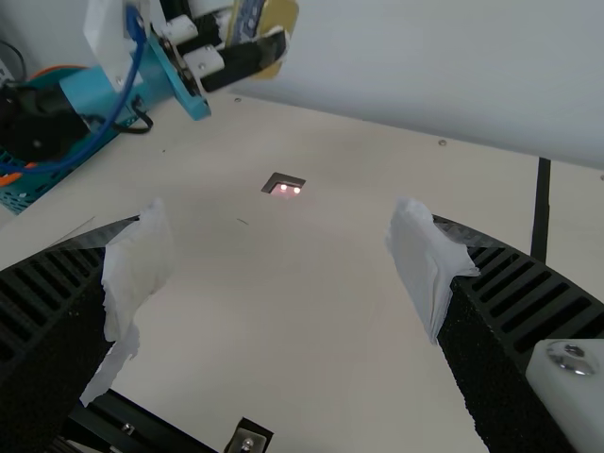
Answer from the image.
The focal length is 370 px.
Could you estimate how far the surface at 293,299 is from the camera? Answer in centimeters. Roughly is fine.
49 cm
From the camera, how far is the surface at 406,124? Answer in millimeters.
742 mm
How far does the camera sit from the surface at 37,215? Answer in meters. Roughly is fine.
0.63 m
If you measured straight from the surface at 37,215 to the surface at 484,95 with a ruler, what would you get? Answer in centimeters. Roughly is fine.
80 cm
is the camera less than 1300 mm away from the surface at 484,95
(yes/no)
yes
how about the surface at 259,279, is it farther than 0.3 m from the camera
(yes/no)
yes
